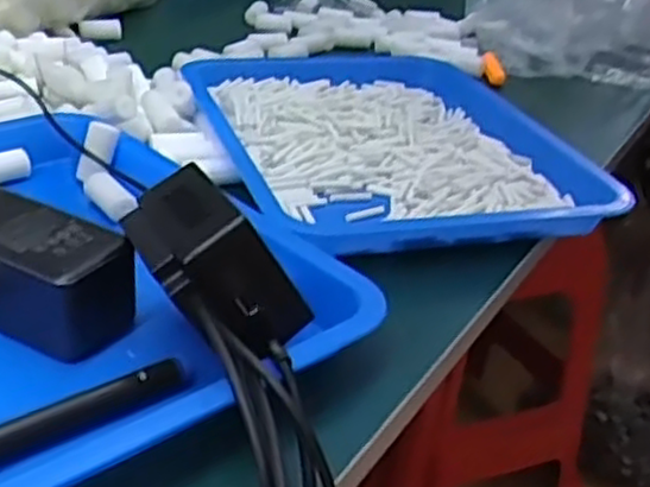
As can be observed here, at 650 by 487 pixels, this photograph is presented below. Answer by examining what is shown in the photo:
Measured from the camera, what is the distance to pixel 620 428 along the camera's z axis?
1.436 m

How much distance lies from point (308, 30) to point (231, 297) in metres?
0.603

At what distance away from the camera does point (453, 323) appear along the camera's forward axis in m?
0.492

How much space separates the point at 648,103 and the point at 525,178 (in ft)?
0.959

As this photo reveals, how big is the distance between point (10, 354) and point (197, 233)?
12.6 cm

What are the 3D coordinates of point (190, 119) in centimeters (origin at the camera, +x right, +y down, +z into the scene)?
(-10.5, -9.7, 67.3)

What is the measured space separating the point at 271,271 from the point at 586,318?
94.9cm

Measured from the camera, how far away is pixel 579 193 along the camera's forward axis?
0.603 meters

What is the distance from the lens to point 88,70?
27.95 inches

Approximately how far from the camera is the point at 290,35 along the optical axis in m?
0.927

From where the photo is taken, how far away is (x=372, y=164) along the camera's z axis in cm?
63.9

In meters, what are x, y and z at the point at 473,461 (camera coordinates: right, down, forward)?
(0.292, 0.429, 1.698)

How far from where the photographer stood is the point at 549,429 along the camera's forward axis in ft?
4.837

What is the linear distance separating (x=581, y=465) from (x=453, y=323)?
1053mm

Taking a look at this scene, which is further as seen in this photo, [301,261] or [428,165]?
[428,165]

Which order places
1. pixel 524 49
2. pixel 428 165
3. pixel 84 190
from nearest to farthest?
pixel 84 190 < pixel 428 165 < pixel 524 49

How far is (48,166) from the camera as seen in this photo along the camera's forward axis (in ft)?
1.941

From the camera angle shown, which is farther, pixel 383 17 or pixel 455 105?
pixel 383 17

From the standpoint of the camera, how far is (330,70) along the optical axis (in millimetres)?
809

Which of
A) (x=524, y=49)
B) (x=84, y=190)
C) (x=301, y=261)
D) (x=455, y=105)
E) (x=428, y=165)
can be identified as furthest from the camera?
(x=524, y=49)

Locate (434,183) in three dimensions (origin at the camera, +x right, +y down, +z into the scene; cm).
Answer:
(7.8, -4.3, 61.5)

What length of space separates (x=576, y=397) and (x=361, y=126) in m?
0.867
